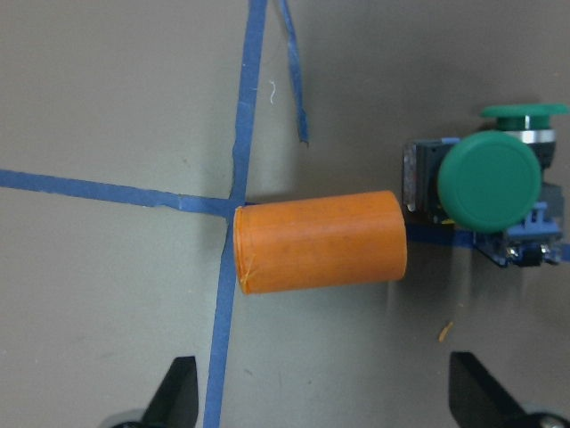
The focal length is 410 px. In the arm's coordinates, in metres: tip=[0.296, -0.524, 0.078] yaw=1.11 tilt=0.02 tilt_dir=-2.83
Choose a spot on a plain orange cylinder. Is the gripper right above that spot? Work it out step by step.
Plain orange cylinder: pixel (321, 242)
Where the gripper would land: (311, 299)
Gap right in the picture: about 0.004 m
Gap up in the picture: about 0.041 m
Picture right, in the arm's axes = (cos(yaw), sin(yaw)) = (cos(1.11), sin(1.11)) = (0.445, 0.896)
Picture up, in the arm's axes = (-sin(yaw), cos(yaw)) = (-0.896, 0.445)
Move = gap right * picture right + gap up * picture up = 0.004 * (0.445, 0.896) + 0.041 * (-0.896, 0.445) = (-0.035, 0.022) m
New position = tip + move = (0.296, -0.524) + (-0.035, 0.022) = (0.261, -0.502) m
Distance to move = sqrt((-0.035)^2 + 0.022^2) = 0.041 m
Lined up (within 0.02 m)? 0.041 >= 0.02, so no
